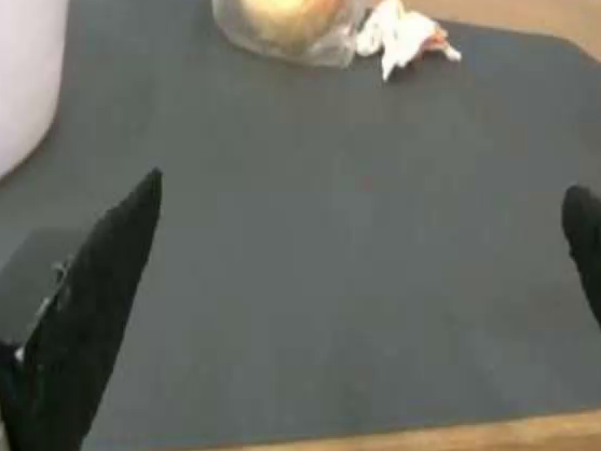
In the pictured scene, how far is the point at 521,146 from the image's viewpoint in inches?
14.29

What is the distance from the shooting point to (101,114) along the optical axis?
0.290m

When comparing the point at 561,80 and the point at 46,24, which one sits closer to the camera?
the point at 46,24

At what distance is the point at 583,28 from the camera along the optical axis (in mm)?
655

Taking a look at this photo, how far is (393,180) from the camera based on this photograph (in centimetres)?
29.7

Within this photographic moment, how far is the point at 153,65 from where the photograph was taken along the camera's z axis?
0.343m

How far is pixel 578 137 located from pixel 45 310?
1.327ft

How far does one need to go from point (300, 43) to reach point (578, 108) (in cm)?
24.9

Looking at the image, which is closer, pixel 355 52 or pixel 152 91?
pixel 152 91

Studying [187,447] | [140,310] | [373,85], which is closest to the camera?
[187,447]

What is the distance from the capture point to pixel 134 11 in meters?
0.399

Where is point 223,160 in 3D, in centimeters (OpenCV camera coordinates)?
(-4.1, -2.6, 28.0)

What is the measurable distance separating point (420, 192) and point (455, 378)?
0.107m

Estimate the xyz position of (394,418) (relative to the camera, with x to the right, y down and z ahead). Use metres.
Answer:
(0.033, 0.051, 0.186)

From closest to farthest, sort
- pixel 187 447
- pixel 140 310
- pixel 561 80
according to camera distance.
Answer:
pixel 187 447 < pixel 140 310 < pixel 561 80

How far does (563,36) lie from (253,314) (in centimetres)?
56.0

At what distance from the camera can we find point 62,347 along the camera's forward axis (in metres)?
0.086

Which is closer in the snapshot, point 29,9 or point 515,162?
point 29,9

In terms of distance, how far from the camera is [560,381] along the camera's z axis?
21.2 centimetres

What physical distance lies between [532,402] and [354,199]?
4.52 inches

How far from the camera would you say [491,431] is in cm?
19.0

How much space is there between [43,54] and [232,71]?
143 mm

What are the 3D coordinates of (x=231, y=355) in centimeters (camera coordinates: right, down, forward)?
(-2.5, 3.5, 19.2)
